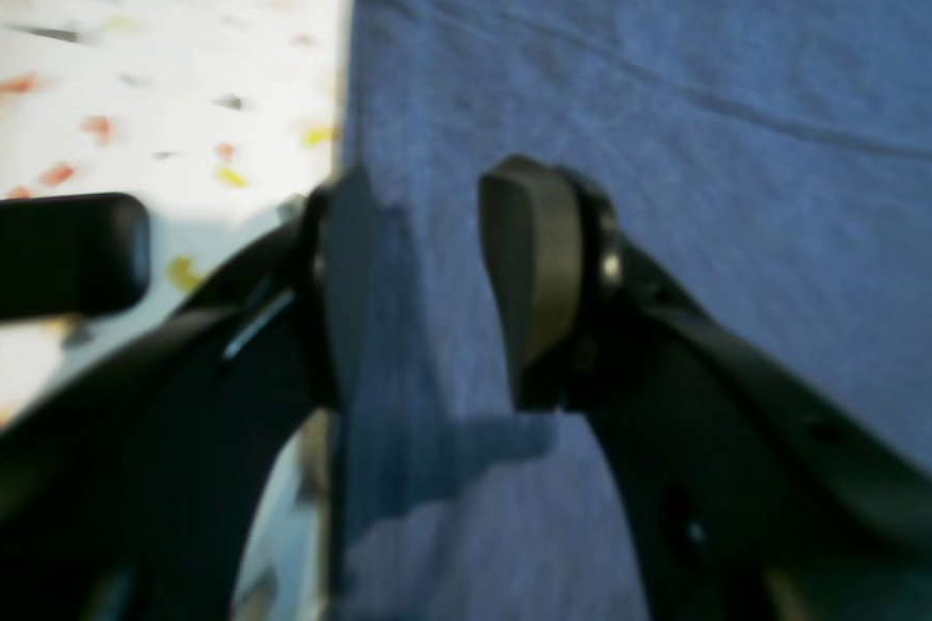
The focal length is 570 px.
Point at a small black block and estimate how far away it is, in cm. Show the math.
Pixel: (11, 257)
Endpoints: (9, 200), (19, 320)
Span in the image = √((19 - 9)² + (320 - 200)²) = 120 px
Physical span ≈ 3.9 cm
Distance from the camera = focal length × physical span / span in the image = 570 × 3.9 / 120 = 18.5 cm
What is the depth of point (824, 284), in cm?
21.0
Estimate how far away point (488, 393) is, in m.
0.18
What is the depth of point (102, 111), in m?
0.20
